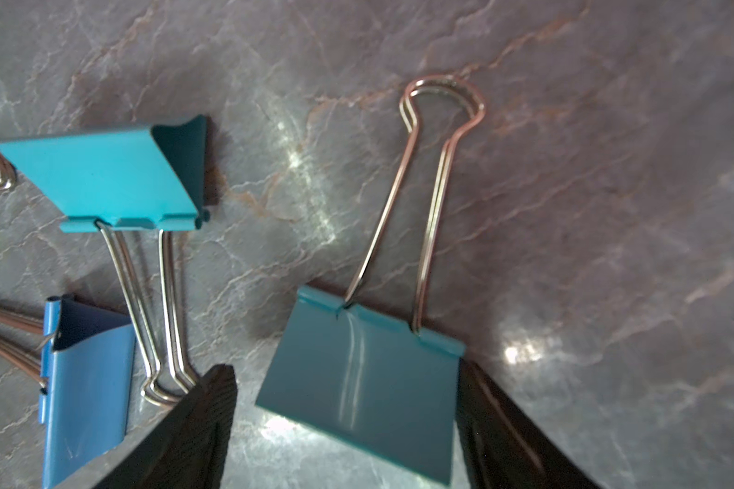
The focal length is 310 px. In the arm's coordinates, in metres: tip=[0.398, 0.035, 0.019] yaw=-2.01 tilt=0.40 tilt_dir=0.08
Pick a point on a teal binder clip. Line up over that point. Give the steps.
Teal binder clip: pixel (358, 404)
Going straight down, the gripper lands at: (341, 385)
Gap right in the image ~ 0.007 m
Gap up in the image ~ 0.003 m
Image right, in the arm's axes = (cos(yaw), sin(yaw)) = (cos(-2.01), sin(-2.01)) = (-0.425, -0.905)
Image up, in the arm's axes = (-sin(yaw), cos(yaw)) = (0.905, -0.425)
Move = gap right * image right + gap up * image up = 0.007 * (-0.425, -0.905) + 0.003 * (0.905, -0.425) = (0.000, -0.008) m
Target = tip + move = (0.398, 0.035) + (0.000, -0.008) = (0.398, 0.027) m
Distance to move = sqrt(0.000**2 + (-0.008)**2) = 0.008 m
Lined up to begin with (within 0.02 m)? 0.008 < 0.02, so yes
